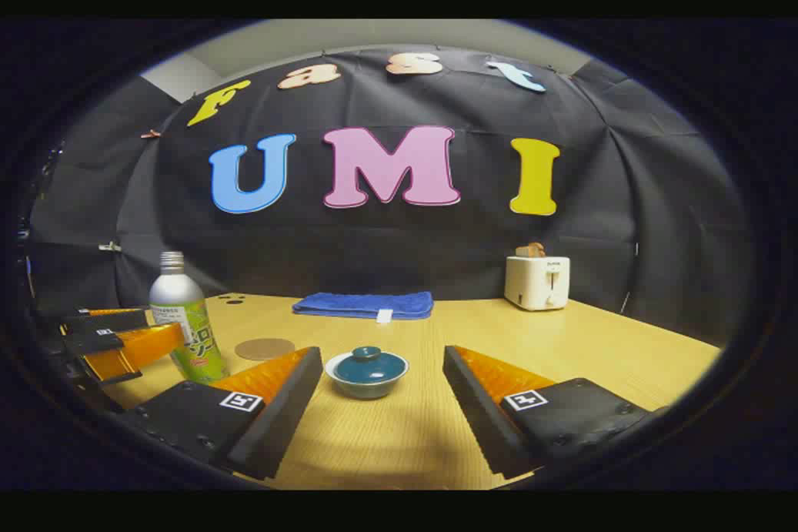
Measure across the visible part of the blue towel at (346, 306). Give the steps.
True size ≈ 34.2 cm
Endpoints: (293, 307), (432, 305)
Apparent size = √((432 - 293)² + (307 - 305)²) = 139 px
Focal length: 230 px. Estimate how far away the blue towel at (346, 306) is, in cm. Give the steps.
Depth = focal length · true size / apparent size = 230 · 34.2 / 139 = 56.6 cm
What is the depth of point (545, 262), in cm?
42.9
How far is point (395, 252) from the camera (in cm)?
62.4
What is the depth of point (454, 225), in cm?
58.8
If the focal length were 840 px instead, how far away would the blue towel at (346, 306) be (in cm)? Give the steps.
Depth = focal length · true size / apparent size = 840 · 34.2 / 139 = 206.7 cm
